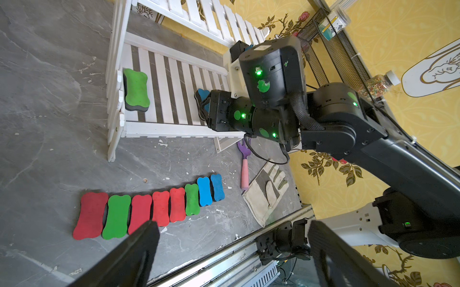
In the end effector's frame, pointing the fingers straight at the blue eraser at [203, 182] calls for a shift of 7.6 centimeters left and 21.6 centimeters down.
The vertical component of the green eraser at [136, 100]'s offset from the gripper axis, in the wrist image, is 2.1 centimeters up.
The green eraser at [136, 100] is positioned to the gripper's left.
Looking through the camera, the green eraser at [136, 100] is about 27.2 centimeters away.
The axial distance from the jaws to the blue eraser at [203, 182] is 28.5 centimeters.
